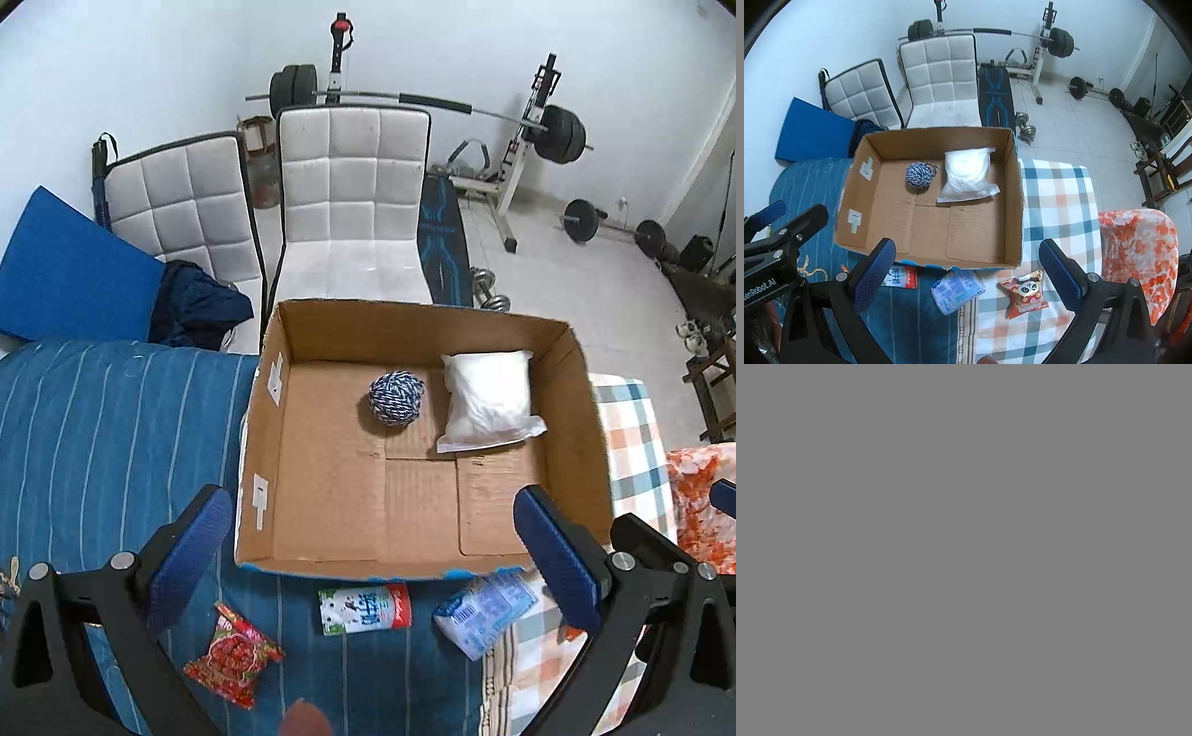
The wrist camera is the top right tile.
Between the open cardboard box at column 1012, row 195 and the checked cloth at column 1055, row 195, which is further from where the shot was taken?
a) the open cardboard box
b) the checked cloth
b) the checked cloth
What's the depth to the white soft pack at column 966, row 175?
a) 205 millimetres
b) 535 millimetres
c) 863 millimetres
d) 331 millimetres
d) 331 millimetres
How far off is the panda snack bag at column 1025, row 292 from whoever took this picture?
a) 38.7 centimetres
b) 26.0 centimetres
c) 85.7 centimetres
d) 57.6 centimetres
b) 26.0 centimetres
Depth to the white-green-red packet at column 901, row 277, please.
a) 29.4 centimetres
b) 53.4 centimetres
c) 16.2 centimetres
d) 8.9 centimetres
a) 29.4 centimetres
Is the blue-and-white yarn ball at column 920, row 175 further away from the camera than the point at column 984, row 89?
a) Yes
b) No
b) No
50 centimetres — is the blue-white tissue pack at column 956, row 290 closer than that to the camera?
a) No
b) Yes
b) Yes
